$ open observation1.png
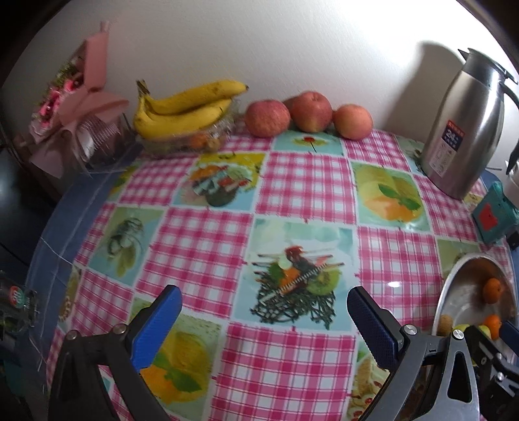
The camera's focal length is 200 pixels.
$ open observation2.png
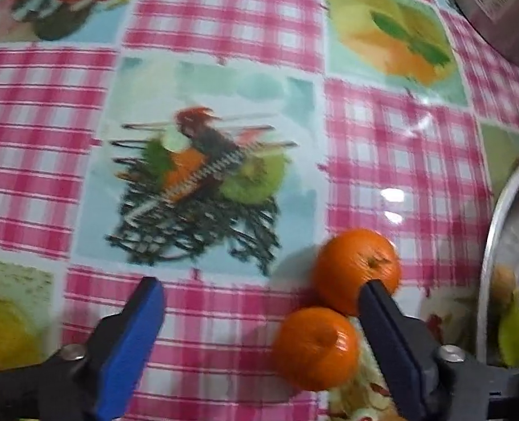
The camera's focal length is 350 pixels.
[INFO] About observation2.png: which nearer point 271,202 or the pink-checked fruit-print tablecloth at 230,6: point 271,202
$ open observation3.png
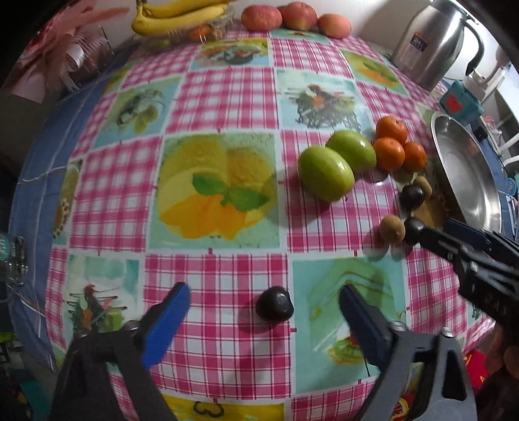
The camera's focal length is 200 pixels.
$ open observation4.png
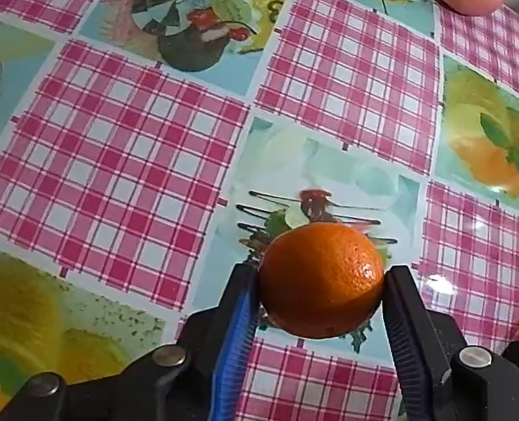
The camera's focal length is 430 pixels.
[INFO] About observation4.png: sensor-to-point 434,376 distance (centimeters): 7.3
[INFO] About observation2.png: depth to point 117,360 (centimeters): 7.7
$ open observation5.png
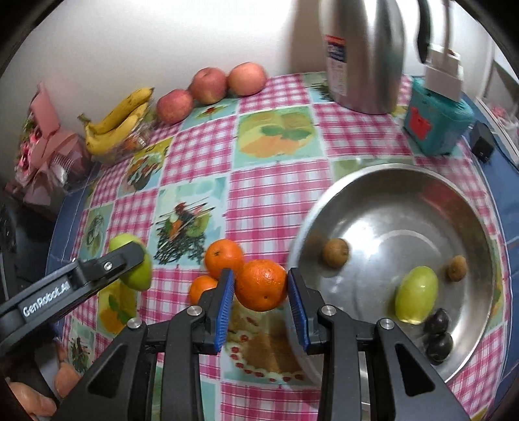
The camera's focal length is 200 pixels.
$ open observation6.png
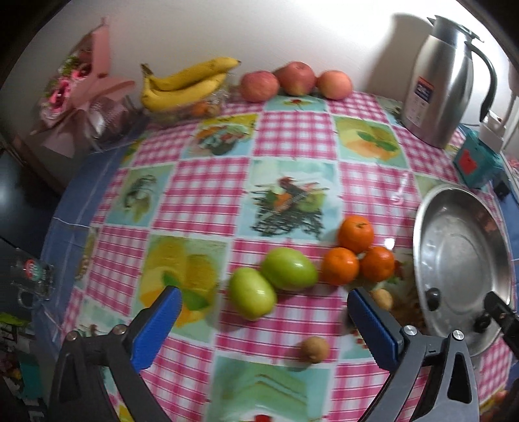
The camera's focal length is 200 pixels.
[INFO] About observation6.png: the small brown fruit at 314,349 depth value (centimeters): 14.6
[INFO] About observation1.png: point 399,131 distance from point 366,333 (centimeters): 43.5
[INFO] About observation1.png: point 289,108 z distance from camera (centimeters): 31.7
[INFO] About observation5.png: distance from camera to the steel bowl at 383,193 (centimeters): 17.7
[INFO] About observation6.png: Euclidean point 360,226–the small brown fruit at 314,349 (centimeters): 12.2
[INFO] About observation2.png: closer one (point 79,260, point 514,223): point 79,260
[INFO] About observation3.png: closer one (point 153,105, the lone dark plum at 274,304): lone dark plum at 274,304
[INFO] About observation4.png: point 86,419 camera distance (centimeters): 7.2
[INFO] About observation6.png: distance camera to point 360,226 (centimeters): 17.8
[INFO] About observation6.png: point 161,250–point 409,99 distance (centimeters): 49.0
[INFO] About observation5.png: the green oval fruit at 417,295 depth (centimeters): 11.3
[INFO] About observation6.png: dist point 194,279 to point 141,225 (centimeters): 12.5
